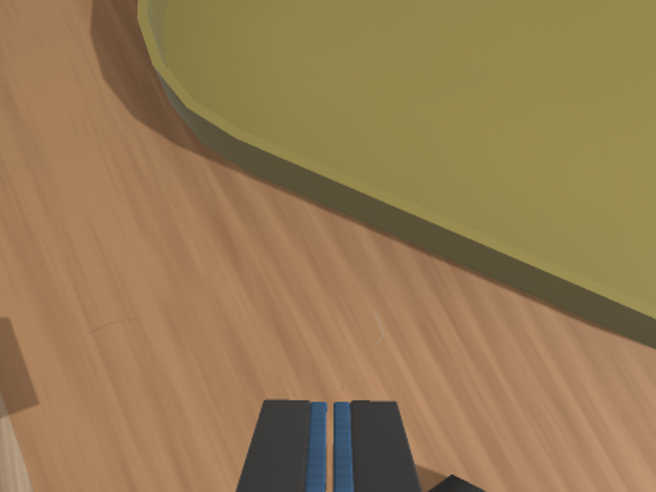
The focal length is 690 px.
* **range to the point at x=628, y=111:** 9 inches.
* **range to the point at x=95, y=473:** 8 inches.
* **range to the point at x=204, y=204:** 9 inches.
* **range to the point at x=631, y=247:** 9 inches.
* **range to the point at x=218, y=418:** 8 inches.
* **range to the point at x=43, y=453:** 8 inches.
